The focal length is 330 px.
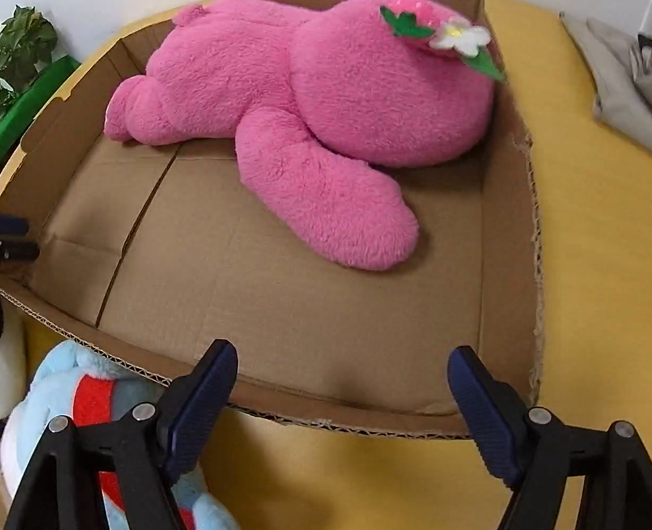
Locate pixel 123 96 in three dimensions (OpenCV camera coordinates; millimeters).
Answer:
(-198, -159, 239)

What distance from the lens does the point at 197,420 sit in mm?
78

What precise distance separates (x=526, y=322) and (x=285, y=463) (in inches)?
5.65

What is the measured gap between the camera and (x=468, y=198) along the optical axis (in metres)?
0.204

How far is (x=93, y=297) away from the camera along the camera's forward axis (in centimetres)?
21.7

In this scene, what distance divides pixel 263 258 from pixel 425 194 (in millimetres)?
115

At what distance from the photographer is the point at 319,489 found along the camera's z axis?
0.487 feet

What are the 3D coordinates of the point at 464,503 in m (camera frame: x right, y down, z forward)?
(0.075, 0.133, 0.133)

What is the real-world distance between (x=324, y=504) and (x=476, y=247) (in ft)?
0.583

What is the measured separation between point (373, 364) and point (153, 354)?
13.7 cm

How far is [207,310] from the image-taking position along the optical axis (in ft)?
0.646

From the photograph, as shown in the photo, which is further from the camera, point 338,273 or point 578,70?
point 578,70

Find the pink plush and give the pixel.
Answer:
[308,102]

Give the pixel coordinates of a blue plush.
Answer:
(91, 400)

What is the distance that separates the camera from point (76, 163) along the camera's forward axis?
0.976 feet

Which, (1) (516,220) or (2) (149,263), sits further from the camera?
(2) (149,263)

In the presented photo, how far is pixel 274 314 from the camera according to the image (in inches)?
7.45

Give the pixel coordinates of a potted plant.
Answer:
(5, 54)

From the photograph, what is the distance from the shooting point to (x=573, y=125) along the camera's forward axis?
0.233 m

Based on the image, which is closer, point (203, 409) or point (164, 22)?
point (203, 409)

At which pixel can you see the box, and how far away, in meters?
[509,262], 0.141 meters
